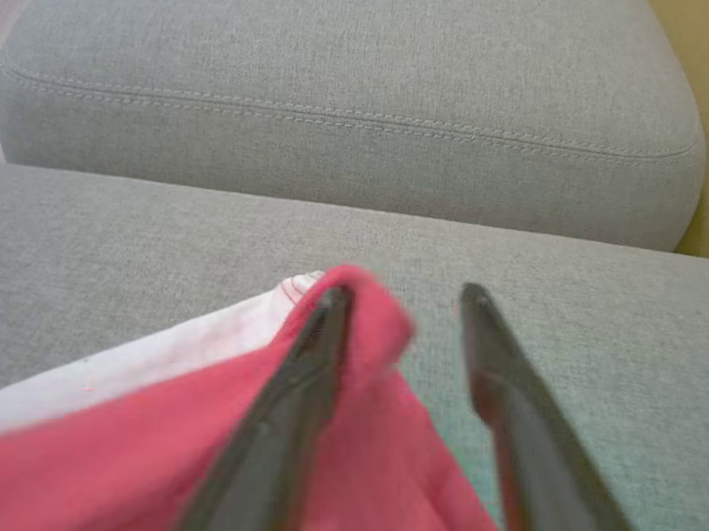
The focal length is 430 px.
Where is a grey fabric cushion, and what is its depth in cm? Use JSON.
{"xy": [402, 66], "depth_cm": 28.6}
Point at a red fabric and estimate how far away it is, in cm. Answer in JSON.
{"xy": [43, 484], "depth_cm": 11.1}
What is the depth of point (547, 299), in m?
0.176
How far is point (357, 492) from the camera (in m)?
0.126
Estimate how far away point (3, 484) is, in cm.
11.0
